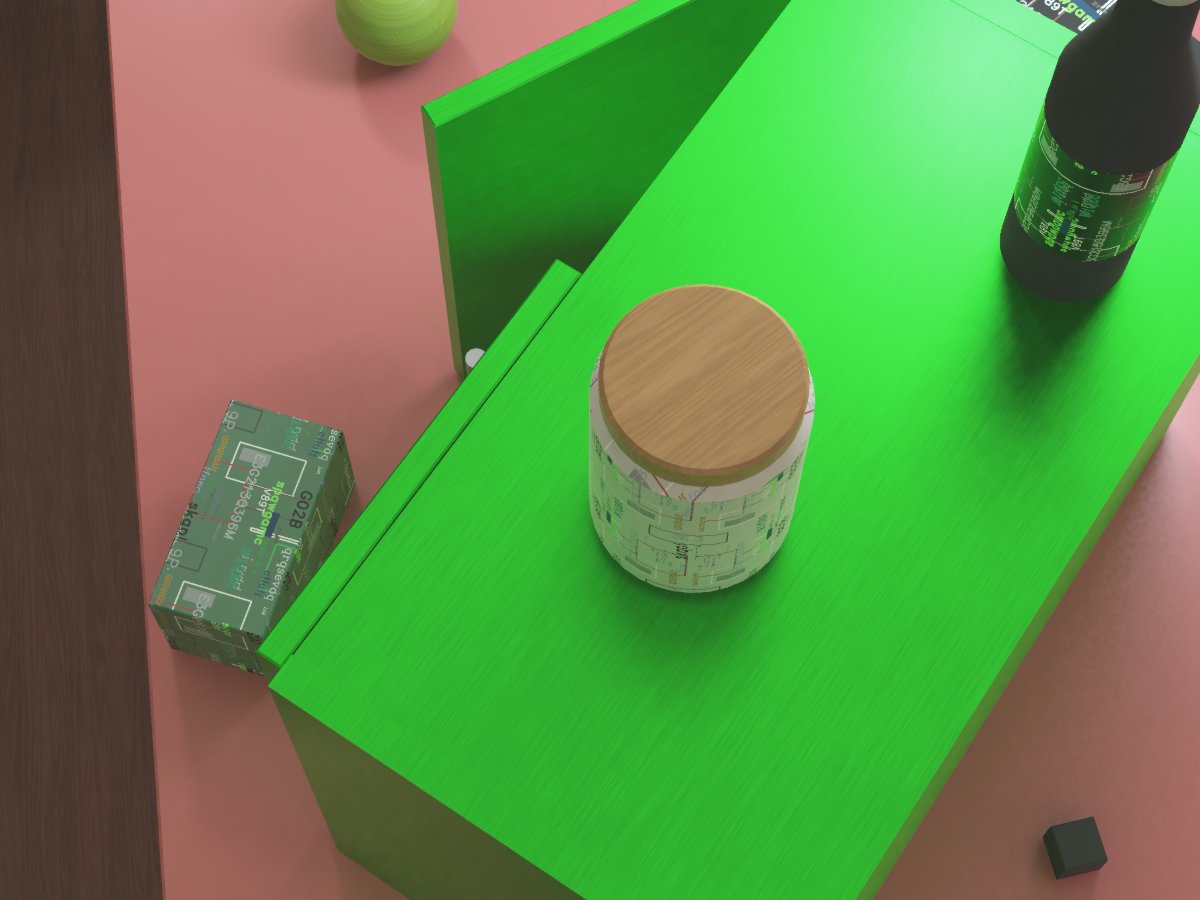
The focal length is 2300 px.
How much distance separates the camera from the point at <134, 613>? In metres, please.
2.24 meters
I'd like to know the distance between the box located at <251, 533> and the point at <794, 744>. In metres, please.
0.39 meters
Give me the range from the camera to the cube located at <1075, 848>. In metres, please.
1.22 meters
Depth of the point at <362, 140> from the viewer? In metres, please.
1.42 meters
